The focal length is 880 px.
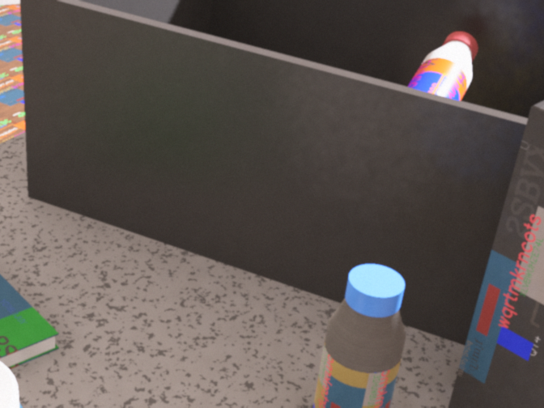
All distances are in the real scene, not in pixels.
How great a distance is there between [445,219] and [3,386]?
31.5 cm

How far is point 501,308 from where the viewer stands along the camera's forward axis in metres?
0.491

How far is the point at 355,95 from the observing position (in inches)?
21.90

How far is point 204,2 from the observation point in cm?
88.4

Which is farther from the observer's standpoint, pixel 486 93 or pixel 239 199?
pixel 486 93

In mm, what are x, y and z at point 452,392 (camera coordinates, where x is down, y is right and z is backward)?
(121, 116, -562)

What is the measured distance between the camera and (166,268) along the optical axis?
0.648 metres

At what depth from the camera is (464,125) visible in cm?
53.5

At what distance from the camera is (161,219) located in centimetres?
66.7

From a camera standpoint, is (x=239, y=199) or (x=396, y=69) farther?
(x=396, y=69)

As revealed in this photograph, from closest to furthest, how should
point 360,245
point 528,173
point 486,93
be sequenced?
point 528,173 → point 360,245 → point 486,93

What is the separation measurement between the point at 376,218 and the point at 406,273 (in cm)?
4.4

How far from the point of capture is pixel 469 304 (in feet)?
1.933

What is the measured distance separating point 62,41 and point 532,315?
37.5 cm

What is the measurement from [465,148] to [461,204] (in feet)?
0.128

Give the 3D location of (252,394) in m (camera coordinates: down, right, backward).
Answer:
(0.118, -0.012, -0.542)

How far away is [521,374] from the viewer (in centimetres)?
49.5
